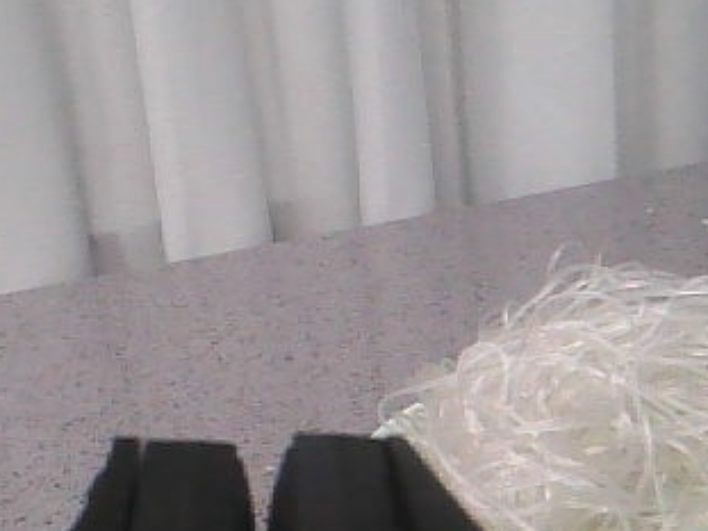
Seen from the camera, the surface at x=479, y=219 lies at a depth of 712 millimetres.
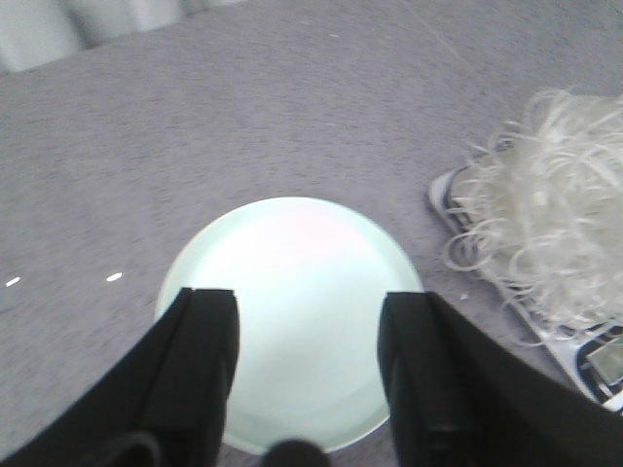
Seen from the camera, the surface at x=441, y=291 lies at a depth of 356 millimetres.
